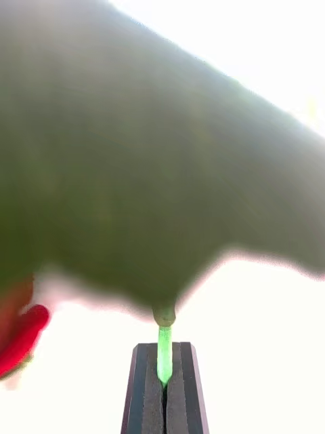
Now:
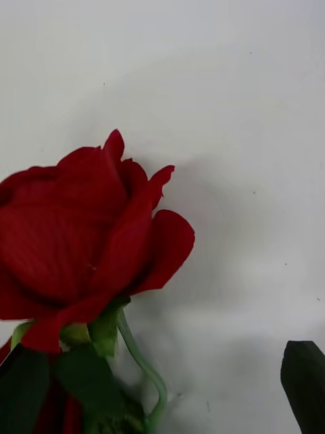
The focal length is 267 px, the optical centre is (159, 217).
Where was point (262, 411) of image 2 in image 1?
out of view
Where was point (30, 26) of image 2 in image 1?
out of view
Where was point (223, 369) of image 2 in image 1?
out of view
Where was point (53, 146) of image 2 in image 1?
out of view
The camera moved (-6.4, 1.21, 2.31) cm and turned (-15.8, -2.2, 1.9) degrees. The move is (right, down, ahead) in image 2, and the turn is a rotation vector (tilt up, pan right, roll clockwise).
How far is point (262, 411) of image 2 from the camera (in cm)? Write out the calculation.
Same point in image 1: out of view, so can't triangulate
Depth by eye ≈ 13.6 cm
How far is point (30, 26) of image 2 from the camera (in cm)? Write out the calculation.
Same point in image 1: out of view, so can't triangulate
Depth by eye ≈ 15.1 cm
